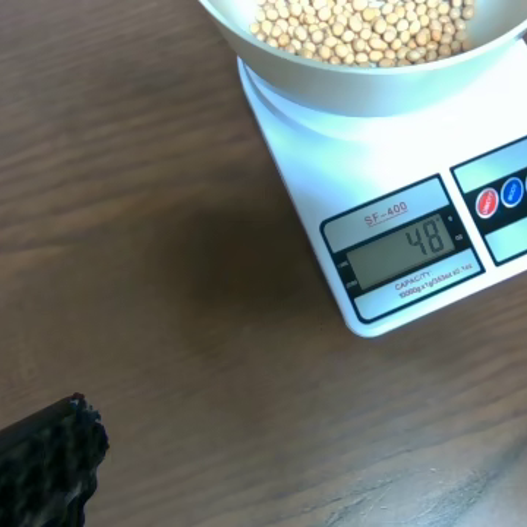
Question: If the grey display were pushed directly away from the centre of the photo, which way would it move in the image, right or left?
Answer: right

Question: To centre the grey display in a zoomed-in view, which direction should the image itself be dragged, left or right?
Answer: left

